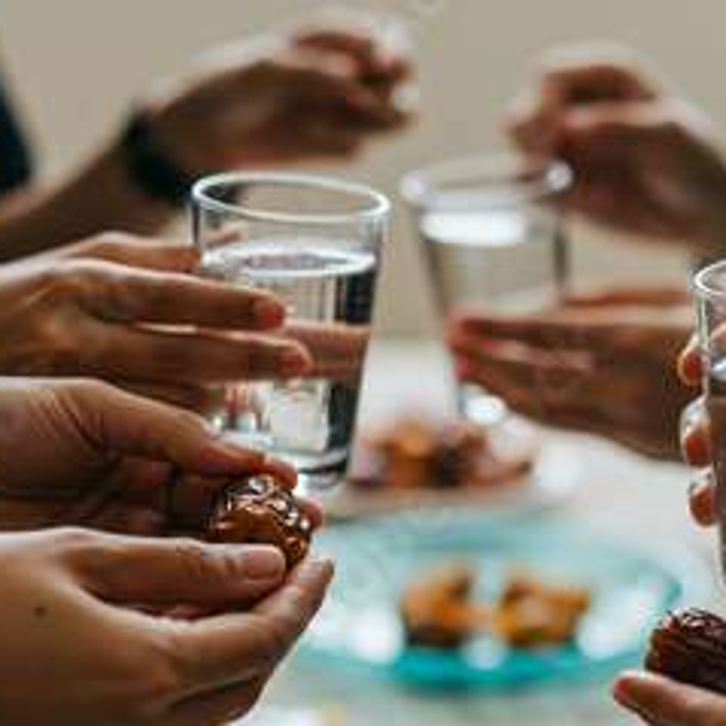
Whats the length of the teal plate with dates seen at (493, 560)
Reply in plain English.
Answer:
Lengthwise, the teal plate with dates seen at (493, 560) comes in at around 0.18 m.
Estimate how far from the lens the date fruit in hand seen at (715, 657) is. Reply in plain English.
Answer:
By my estimate, the date fruit in hand seen at (715, 657) is 0.88 m from the camera.
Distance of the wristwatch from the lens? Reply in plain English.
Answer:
The wristwatch lies at roughly 1.39 m from the camera.
